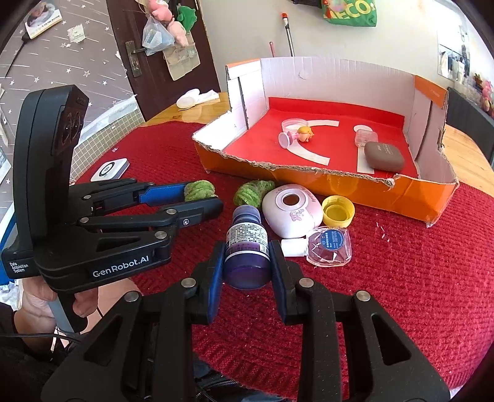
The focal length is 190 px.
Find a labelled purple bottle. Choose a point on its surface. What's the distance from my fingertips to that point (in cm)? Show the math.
Where the fingertips would meet: at (246, 250), depth: about 12.9 cm
Labelled purple bottle: at (247, 247), depth: about 10.1 cm
Forward = object depth - fingertip depth = 10.1 - 12.9 = -2.8 cm
Right of the fingertips: about 0.0 cm
Down from the fingertips: about -0.9 cm
Distance = sqrt(forward^2 + right^2 + down^2) = sqrt((-2.8)^2 + 0.0^2 + (-0.9)^2) = 2.9 cm
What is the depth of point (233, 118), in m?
0.264
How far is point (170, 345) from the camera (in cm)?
4.3
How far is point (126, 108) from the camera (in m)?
0.847
